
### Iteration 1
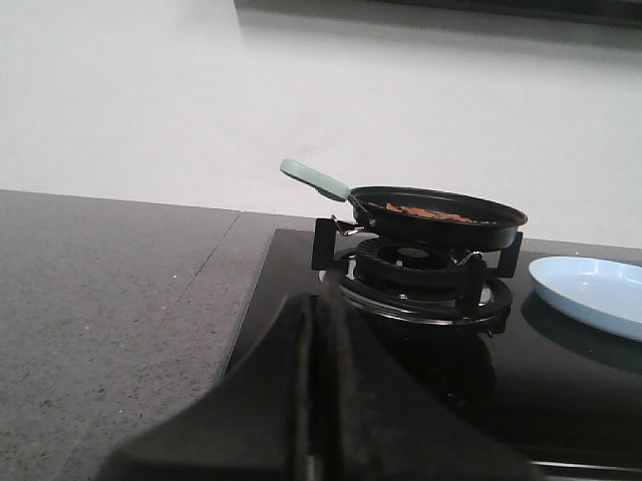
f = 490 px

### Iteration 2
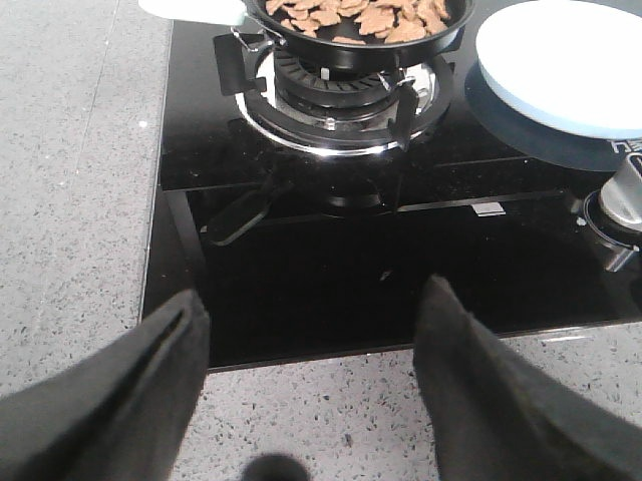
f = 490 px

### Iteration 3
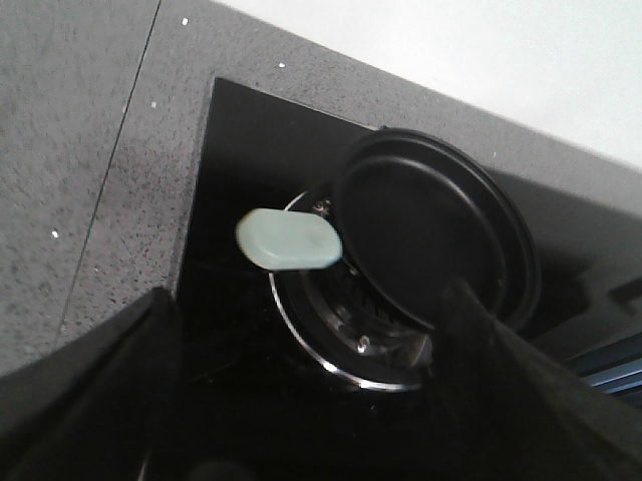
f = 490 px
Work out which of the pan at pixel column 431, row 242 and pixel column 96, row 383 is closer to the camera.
Pretty sure it's pixel column 96, row 383.
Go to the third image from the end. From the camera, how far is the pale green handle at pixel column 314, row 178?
39.8cm.
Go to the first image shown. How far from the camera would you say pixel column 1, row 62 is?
Looks like 69.5cm.
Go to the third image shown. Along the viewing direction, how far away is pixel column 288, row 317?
34.8cm from the camera.
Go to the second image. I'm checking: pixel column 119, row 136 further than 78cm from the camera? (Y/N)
N
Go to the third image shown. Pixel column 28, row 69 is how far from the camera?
Its depth is about 38.2cm.
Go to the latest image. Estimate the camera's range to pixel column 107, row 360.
Estimated at 8.0cm.
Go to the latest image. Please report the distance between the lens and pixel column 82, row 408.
I'd estimate 7.1cm.
